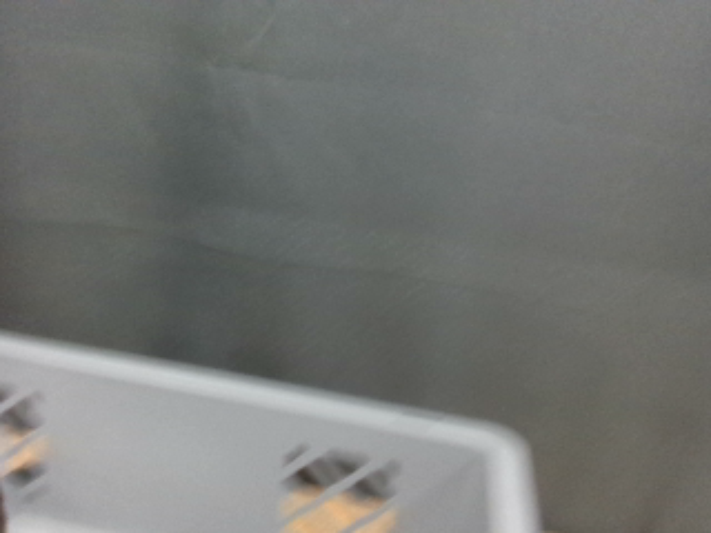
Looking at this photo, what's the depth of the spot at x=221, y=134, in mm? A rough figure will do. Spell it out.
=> four hundred ninety-six millimetres
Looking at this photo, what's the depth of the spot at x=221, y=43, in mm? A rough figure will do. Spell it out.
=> four hundred seventy-eight millimetres
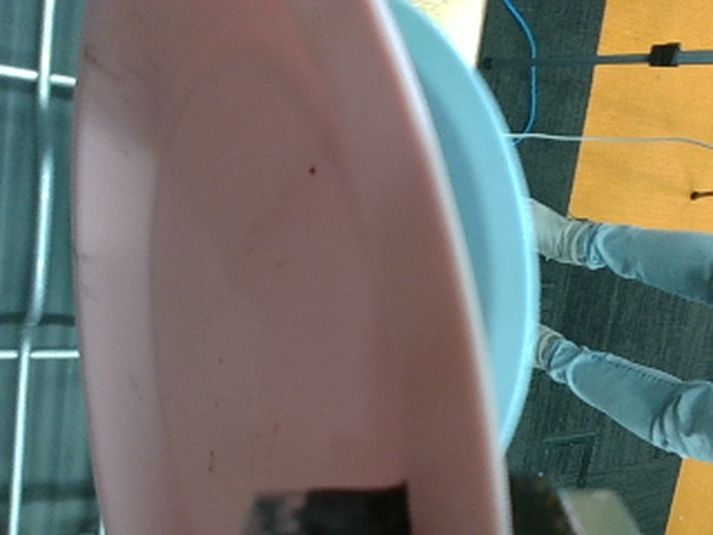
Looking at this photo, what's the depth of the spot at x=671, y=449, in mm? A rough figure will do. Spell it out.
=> one thousand two hundred seventeen millimetres
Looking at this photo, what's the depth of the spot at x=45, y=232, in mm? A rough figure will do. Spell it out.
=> two hundred fifteen millimetres
